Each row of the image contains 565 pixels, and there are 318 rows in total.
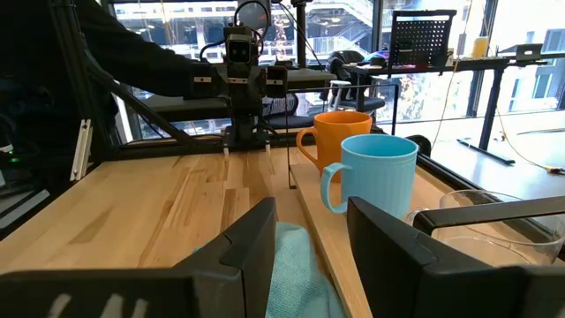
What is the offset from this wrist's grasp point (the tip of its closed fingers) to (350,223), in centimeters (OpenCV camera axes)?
(1.2, 0.4, -0.8)

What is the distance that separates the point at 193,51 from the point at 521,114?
426.1cm

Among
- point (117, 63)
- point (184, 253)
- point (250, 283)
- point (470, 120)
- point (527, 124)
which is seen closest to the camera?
point (250, 283)

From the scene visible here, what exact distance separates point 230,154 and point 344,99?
10.210ft

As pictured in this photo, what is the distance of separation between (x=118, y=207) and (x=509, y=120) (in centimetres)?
453.9

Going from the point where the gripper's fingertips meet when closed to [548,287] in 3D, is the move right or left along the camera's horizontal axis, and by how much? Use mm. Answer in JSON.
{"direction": "right", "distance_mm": 22}

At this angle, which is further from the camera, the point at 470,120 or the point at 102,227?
the point at 470,120

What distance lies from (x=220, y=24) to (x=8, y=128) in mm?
2997

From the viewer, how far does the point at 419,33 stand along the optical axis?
7.743 ft

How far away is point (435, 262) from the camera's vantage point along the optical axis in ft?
0.198

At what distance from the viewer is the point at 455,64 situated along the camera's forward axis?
8.452 ft

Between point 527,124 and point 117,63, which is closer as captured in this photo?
point 117,63

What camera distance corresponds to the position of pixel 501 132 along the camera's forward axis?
3.575 m

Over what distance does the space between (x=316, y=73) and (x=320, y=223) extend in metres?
1.025

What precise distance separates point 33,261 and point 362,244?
0.463 metres

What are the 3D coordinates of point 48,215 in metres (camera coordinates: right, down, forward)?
(-0.405, 0.096, 0.482)

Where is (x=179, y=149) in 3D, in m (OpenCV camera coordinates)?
(-0.283, -0.024, 0.752)

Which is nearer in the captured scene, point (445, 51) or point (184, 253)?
point (184, 253)

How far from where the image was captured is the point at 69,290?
0.035 metres

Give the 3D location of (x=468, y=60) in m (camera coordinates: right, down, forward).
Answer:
(1.652, -0.898, 2.602)

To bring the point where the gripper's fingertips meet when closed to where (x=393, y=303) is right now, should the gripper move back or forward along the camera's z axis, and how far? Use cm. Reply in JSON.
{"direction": "back", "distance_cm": 3.8}

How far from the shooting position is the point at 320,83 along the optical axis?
3.785ft

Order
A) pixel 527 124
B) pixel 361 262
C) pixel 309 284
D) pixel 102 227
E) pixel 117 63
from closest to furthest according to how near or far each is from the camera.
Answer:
pixel 361 262, pixel 309 284, pixel 102 227, pixel 117 63, pixel 527 124

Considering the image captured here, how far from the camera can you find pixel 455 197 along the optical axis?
18.49 inches

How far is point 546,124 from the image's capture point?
3706 millimetres

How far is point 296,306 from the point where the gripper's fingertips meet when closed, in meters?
0.192

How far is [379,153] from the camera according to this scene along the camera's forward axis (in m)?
0.356
